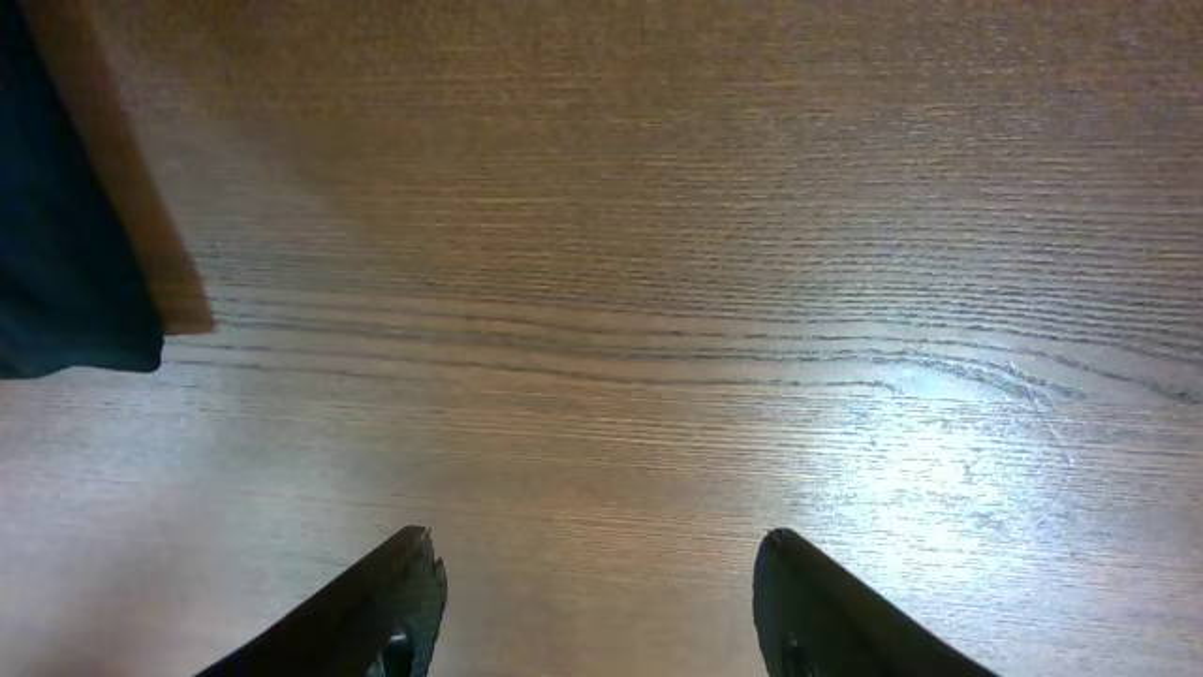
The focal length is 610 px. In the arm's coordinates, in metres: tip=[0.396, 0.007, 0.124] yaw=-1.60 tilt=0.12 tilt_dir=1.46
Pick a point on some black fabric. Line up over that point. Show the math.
Black fabric: pixel (78, 311)
Where the gripper would land: (643, 283)
Offset right in the picture ≈ -0.215 m
Offset up in the picture ≈ -0.015 m
Picture right, in the arm's axes = (cos(yaw), sin(yaw)) = (cos(-1.60), sin(-1.60)) = (-0.029, -1.000)
Picture up, in the arm's axes = (-sin(yaw), cos(yaw)) = (1.000, -0.029)
Move = offset right × picture right + offset up × picture up = -0.215 × (-0.029, -1.000) + (-0.015) × (1.000, -0.029) = (-0.009, 0.215) m
Target = tip + move = (0.396, 0.007) + (-0.009, 0.215) = (0.387, 0.222) m
Distance to move = √((-0.009)² + 0.215²) = 0.215 m
Already lined up (within 0.02 m)? 0.215 ≥ 0.02, so no
